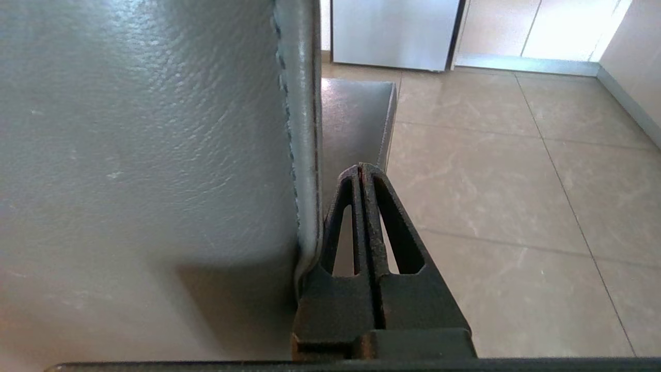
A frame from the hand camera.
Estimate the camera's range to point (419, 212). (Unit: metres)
1.07 m
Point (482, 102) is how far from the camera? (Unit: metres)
1.59 m
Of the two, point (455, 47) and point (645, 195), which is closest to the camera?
point (645, 195)
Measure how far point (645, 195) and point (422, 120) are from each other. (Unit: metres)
0.82 m
